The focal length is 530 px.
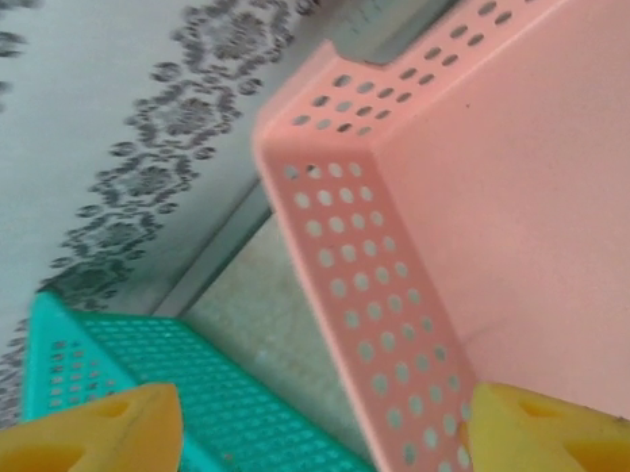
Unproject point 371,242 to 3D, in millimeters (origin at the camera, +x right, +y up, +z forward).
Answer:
(28, -3, 267)

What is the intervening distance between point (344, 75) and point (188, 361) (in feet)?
0.767

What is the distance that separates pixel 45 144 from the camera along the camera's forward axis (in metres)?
0.272

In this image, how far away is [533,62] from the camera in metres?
0.236

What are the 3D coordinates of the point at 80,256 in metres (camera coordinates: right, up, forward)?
(-0.166, -0.014, 0.379)

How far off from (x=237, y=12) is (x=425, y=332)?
0.183m

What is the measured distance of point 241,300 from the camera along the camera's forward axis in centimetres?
39.6

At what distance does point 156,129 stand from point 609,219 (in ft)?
0.779

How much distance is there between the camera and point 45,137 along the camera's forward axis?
26.8 centimetres

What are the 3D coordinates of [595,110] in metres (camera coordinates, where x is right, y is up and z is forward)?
(0.120, 0.054, 0.222)

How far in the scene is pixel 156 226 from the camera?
0.394m

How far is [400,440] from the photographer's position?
0.225 meters

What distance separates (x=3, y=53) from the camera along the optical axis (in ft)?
0.712

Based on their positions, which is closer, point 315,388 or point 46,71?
point 46,71

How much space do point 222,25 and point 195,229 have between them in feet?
0.652

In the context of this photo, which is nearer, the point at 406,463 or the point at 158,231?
the point at 406,463

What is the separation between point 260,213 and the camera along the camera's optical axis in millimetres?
393

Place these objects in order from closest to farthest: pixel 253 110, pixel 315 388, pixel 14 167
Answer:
1. pixel 14 167
2. pixel 253 110
3. pixel 315 388

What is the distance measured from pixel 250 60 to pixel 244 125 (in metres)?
0.055

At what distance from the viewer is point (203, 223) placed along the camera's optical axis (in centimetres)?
42.4

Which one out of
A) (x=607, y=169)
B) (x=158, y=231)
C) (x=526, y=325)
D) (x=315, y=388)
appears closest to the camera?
(x=607, y=169)

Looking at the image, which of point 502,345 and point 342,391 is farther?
point 342,391

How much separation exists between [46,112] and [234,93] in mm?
102
